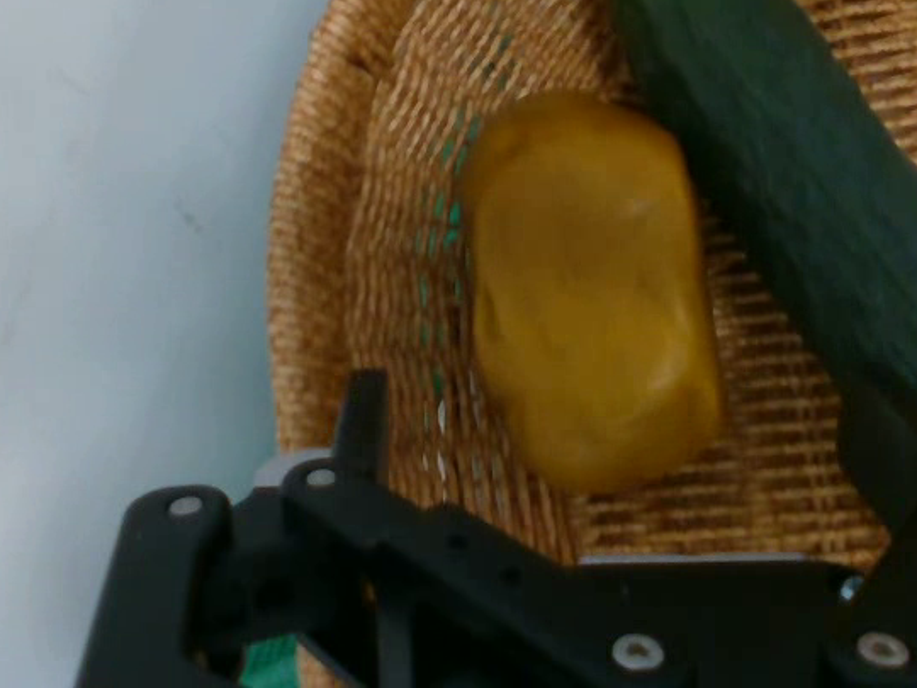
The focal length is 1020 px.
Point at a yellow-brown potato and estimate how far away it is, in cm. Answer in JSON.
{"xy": [593, 291], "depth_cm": 21.0}
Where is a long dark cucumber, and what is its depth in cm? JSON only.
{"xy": [798, 145], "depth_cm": 20.9}
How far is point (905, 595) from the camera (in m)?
0.104
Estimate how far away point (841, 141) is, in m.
0.207
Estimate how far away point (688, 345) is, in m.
0.205
